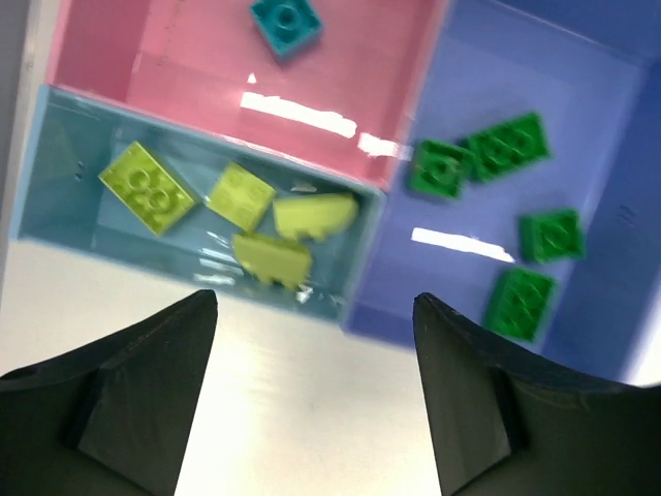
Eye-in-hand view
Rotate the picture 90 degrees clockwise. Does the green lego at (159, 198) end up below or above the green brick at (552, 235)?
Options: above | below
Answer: above
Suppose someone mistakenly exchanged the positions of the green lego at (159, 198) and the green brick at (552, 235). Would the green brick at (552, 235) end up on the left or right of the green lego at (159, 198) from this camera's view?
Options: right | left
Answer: left
